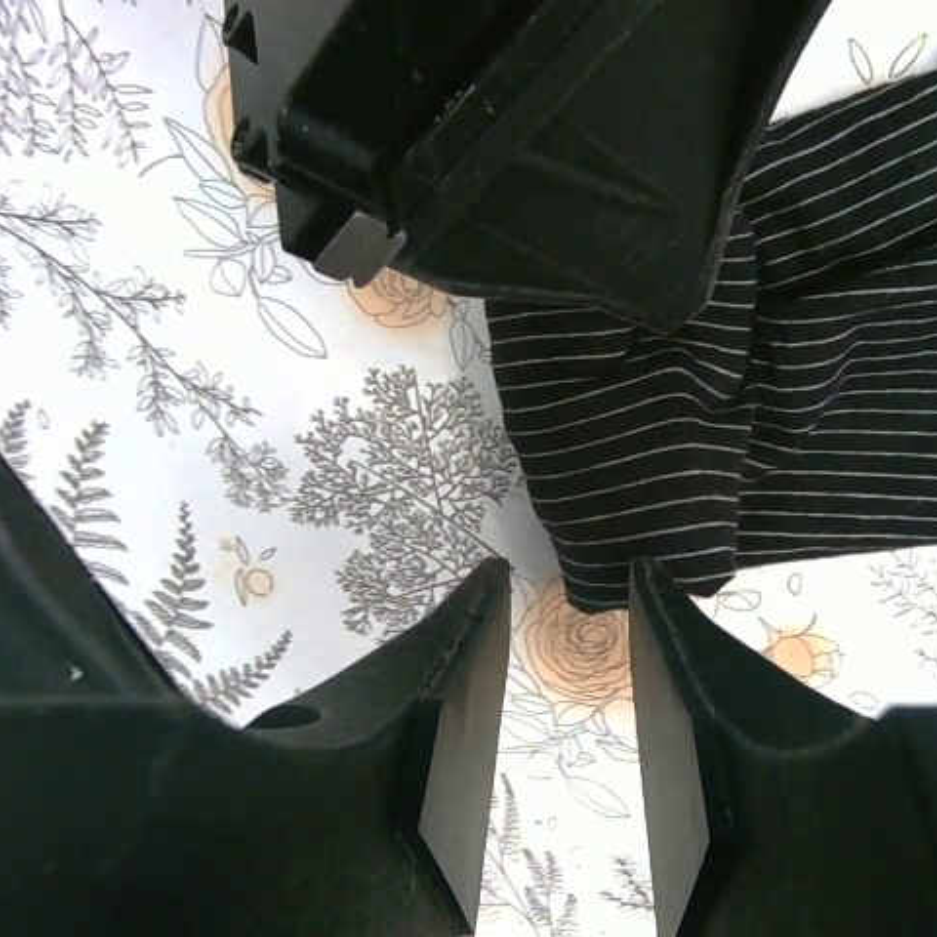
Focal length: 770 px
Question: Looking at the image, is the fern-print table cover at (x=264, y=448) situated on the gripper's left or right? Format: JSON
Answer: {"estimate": "left"}

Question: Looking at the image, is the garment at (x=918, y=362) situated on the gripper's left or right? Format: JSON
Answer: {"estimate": "right"}

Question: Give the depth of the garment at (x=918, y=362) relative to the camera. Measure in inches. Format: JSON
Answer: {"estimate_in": 6.5}

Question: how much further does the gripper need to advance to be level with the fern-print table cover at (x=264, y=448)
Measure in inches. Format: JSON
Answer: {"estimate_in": 1.9}

